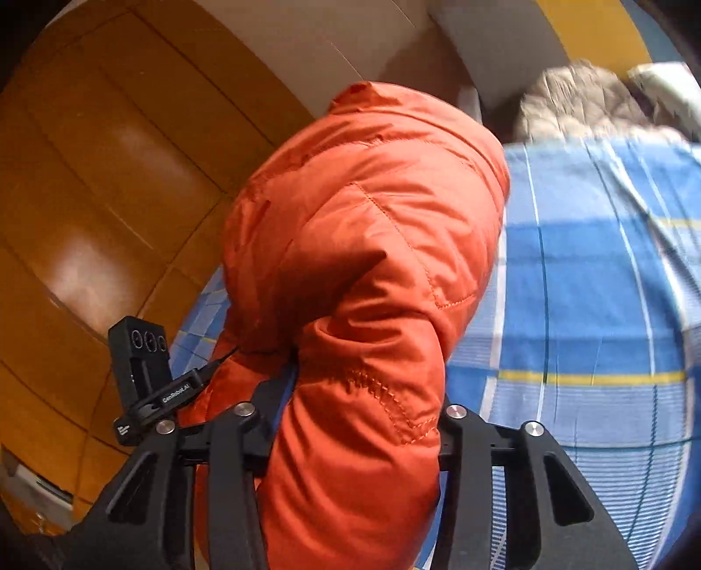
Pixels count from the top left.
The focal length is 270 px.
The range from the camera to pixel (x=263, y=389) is 3.4 inches.
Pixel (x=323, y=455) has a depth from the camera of 2.4 inches.
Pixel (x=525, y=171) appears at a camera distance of 8.7 inches.
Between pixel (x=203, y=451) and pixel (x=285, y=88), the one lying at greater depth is pixel (x=285, y=88).
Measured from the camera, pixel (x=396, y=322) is 2.8 inches away.
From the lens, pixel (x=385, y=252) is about 2.8 inches away.
